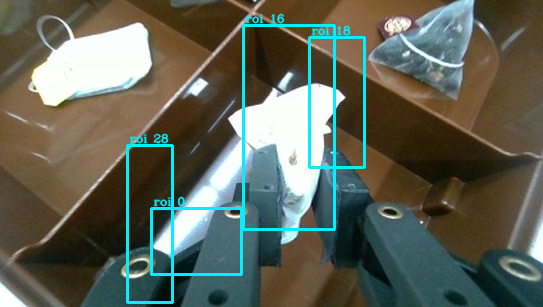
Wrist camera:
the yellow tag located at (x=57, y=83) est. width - 22 mm
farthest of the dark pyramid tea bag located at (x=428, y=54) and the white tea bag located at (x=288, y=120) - the dark pyramid tea bag
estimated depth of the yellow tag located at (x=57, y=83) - 155 mm
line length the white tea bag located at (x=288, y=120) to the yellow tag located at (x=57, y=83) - 143 mm
